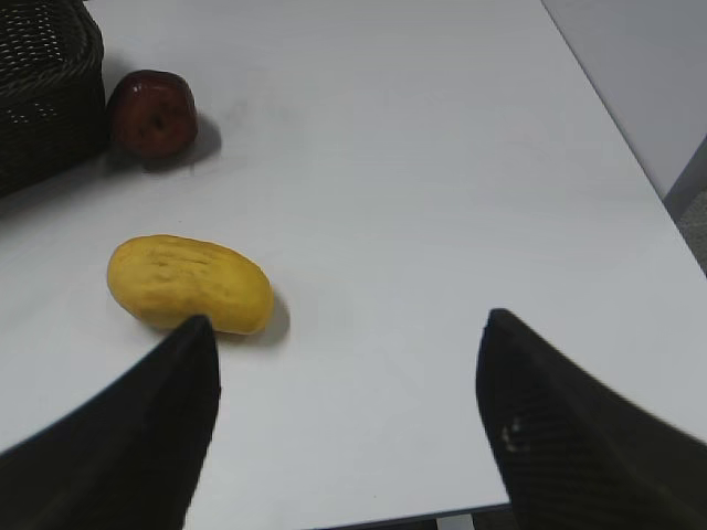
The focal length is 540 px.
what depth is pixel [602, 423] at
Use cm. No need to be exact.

8

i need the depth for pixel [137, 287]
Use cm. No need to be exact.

34

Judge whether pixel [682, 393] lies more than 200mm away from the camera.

yes

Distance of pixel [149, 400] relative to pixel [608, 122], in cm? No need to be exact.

48

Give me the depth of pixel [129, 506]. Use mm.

77

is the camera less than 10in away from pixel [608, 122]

no

